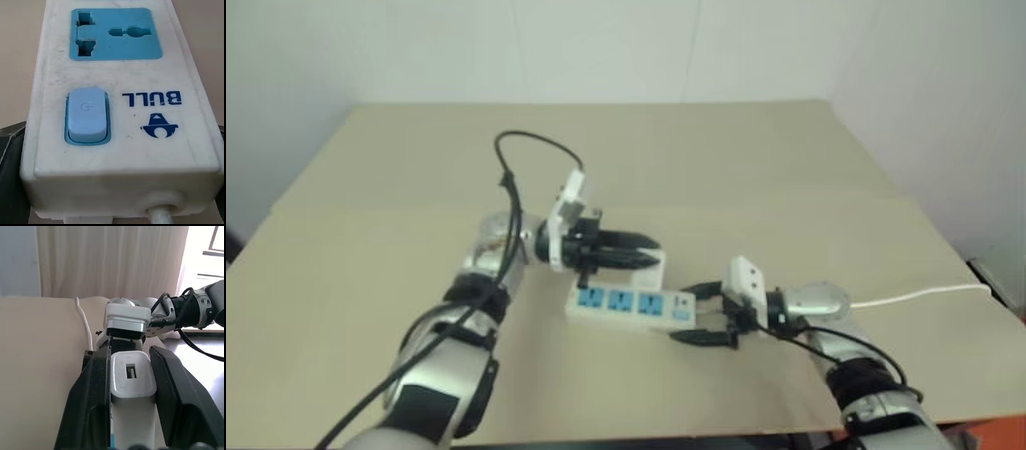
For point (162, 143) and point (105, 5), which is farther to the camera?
point (105, 5)

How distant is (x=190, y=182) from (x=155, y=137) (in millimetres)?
14

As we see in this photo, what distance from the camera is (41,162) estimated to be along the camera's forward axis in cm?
6.9

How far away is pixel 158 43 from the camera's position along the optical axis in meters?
0.100

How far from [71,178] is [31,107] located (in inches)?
1.00

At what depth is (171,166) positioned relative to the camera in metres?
0.070

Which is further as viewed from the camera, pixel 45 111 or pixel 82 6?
pixel 82 6

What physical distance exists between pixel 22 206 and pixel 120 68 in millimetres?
50

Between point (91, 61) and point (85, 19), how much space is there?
28 mm

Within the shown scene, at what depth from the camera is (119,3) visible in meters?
0.115

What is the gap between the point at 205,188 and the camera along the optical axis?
76 millimetres

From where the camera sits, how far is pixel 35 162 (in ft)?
0.227

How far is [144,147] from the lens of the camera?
73 millimetres

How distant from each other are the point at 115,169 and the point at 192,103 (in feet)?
0.100

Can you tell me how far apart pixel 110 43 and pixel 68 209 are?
56 mm

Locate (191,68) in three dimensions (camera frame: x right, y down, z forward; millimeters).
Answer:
(25, -14, 92)

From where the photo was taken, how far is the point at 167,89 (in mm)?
86

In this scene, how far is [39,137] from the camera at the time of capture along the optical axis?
73 mm

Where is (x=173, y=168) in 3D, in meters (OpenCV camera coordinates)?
(0.015, 0.013, 0.070)

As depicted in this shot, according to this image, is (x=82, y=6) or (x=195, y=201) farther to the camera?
(x=82, y=6)

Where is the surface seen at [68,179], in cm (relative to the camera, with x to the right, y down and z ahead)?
(-1.0, 1.6, 6.9)
